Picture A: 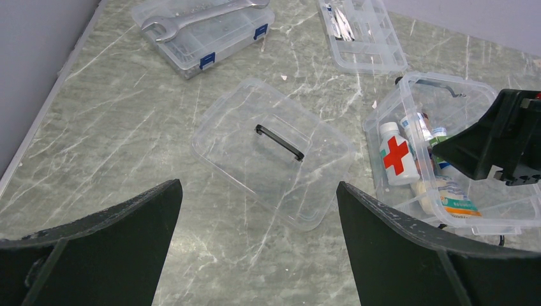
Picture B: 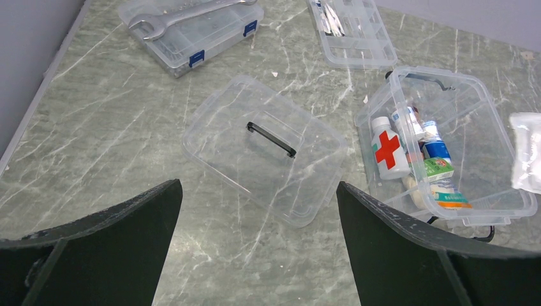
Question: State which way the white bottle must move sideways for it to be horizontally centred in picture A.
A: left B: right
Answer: A: left

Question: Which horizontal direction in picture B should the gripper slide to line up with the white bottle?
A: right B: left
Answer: A: right

